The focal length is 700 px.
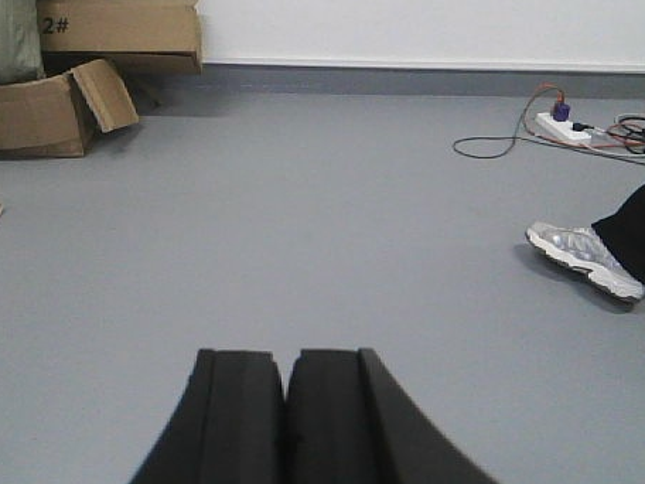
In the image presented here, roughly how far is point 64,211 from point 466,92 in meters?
1.54

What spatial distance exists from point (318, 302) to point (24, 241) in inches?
30.15

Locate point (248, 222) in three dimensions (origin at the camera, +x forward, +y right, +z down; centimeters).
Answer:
(184.4, -19.7, -5.1)

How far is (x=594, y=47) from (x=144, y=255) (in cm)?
180.5

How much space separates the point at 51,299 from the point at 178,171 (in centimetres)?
64.8

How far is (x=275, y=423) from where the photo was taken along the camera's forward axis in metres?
0.11

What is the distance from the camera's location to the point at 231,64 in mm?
2546

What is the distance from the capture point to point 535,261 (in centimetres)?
175.2

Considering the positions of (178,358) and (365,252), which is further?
(365,252)

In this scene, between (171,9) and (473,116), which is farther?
(473,116)

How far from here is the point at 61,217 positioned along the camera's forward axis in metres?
1.83

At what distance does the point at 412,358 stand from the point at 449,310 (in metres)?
0.18

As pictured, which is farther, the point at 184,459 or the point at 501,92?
the point at 501,92

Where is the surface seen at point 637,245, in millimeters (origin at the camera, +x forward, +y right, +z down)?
(1604, 694, 6)

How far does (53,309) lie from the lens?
1.52 meters

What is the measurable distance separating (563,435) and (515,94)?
165.3 centimetres

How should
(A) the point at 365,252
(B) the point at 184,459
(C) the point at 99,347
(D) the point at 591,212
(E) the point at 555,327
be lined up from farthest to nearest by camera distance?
(D) the point at 591,212 > (A) the point at 365,252 > (E) the point at 555,327 > (C) the point at 99,347 > (B) the point at 184,459

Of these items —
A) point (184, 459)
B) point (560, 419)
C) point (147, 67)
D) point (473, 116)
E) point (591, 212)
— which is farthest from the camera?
point (473, 116)

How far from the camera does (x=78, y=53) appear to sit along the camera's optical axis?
85.30 inches

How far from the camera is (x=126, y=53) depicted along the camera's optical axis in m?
2.18

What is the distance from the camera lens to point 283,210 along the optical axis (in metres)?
1.91

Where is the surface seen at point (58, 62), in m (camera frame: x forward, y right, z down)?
(2.198, -0.846, -0.575)

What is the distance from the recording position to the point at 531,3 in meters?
2.45
